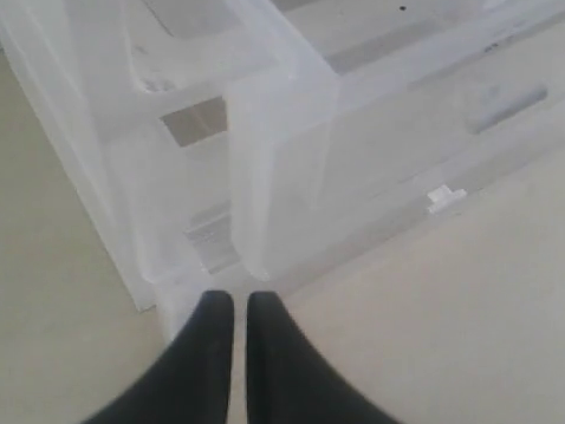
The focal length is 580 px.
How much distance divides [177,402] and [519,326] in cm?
29.8

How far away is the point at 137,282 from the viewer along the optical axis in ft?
1.107

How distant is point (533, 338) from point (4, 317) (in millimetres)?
295

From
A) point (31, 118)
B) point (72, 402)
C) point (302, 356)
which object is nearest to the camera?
point (302, 356)

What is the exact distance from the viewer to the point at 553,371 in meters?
0.323

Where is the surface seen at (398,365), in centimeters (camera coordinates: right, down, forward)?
(6.2, 8.2, 32.0)

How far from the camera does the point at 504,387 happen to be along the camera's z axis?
12.46 inches

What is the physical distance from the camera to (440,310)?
1.116ft

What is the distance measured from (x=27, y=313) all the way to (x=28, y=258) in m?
0.037

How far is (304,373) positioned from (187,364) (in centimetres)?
1.9

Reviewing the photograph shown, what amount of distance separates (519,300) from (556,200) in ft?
0.271

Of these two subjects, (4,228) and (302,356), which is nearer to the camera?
(302,356)

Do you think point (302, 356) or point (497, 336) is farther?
point (497, 336)

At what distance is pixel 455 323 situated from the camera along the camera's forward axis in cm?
33.6

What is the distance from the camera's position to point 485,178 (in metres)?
0.397

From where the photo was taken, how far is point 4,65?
43.9cm

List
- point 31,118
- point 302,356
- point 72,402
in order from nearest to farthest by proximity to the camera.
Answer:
point 302,356, point 72,402, point 31,118

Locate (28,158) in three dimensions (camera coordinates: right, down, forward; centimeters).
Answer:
(-17.3, -3.6, 38.9)

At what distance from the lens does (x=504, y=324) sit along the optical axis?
1.108 feet

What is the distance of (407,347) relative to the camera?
32.6 centimetres

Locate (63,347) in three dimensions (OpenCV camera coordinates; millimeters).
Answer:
(-119, 74, 314)

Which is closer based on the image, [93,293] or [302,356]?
[302,356]

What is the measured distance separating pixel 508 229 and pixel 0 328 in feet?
1.008
